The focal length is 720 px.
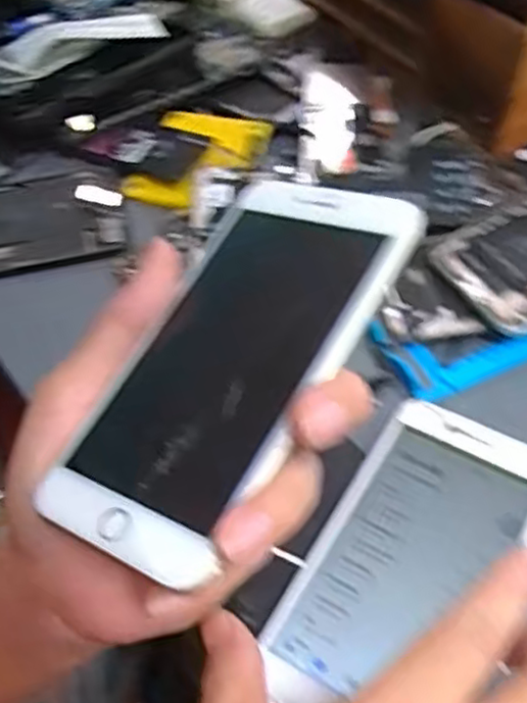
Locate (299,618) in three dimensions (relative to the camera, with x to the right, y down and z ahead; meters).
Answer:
(0.014, 0.105, 0.272)

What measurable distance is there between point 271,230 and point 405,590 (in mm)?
150

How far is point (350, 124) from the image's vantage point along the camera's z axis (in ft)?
1.537

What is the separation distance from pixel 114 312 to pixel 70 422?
42 mm

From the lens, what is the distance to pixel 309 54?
525 millimetres

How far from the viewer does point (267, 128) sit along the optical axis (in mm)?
487

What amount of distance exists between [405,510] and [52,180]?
1.028 ft

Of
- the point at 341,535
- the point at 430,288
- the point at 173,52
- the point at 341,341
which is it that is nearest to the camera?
the point at 341,341

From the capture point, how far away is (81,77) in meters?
0.485

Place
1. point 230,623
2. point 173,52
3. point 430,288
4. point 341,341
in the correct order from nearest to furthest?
point 341,341 → point 230,623 → point 430,288 → point 173,52

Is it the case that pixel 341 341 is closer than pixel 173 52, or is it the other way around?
pixel 341 341

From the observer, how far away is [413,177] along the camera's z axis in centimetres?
44.9

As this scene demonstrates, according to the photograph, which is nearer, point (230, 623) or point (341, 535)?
point (230, 623)

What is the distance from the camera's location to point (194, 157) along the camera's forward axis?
46.2 cm

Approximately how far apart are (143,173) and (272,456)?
0.957 feet

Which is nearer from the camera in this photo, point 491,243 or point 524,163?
point 491,243

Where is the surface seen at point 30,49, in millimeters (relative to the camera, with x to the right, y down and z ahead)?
(-149, -191, 490)

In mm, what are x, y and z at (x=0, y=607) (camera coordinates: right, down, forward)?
(-103, 100, 273)

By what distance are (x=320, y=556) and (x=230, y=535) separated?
102 millimetres

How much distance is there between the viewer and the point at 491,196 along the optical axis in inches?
17.36

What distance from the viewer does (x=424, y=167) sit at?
0.453 m

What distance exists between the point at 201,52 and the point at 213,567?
1.340 feet

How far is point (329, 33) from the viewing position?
0.526 metres
